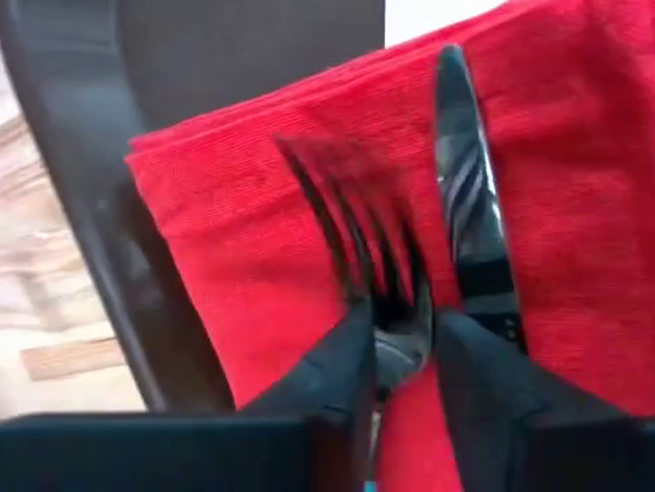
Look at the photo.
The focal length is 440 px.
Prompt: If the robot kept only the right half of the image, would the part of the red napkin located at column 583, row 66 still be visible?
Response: Yes.

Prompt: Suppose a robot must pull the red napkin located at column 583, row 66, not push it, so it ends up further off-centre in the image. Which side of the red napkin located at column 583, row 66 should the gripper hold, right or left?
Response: Right.

